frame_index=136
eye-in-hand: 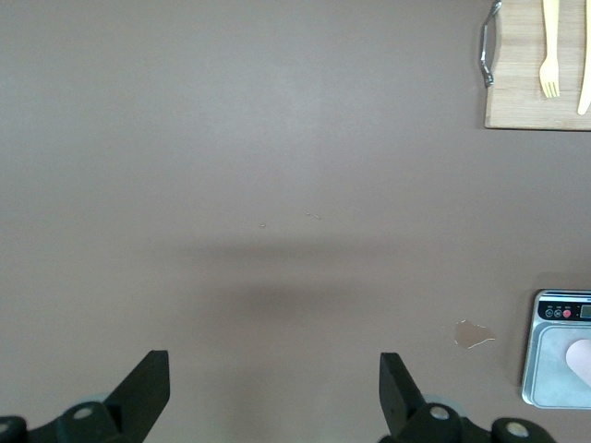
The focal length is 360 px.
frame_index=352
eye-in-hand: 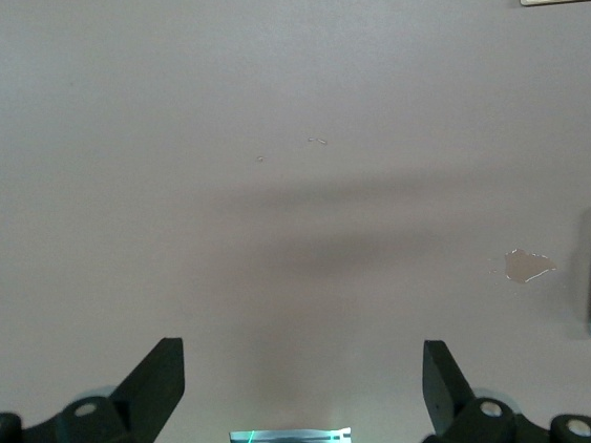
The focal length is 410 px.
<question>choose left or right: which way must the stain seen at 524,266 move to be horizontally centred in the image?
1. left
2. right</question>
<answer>1</answer>
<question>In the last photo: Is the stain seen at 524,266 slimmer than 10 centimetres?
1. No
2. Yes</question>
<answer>2</answer>
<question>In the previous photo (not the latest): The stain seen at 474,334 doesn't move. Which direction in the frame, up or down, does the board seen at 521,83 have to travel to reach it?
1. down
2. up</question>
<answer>1</answer>
